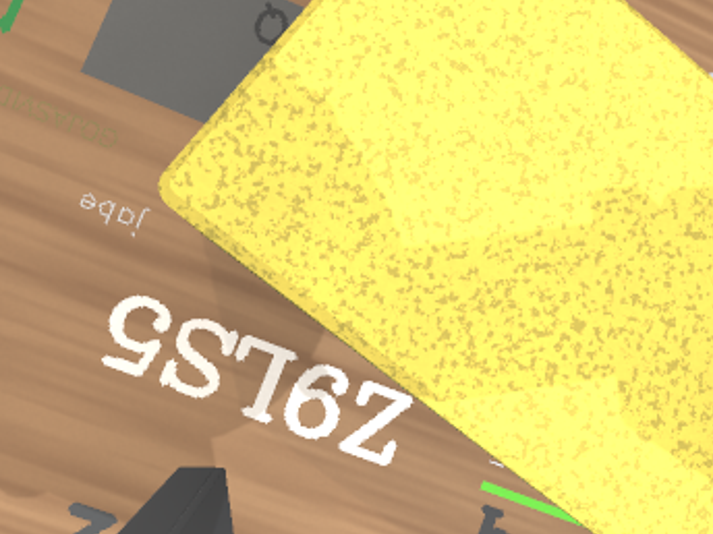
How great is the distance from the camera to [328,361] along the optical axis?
13.8 centimetres

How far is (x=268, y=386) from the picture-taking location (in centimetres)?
13.8

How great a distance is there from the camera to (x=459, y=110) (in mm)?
114

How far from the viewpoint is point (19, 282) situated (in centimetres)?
14.1

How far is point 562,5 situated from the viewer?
116 millimetres

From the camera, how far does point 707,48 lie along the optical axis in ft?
0.480

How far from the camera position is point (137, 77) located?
146 millimetres

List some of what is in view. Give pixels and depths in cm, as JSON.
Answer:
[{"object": "sponge", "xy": [556, 232], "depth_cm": 11.1}]

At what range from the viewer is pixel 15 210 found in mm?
142
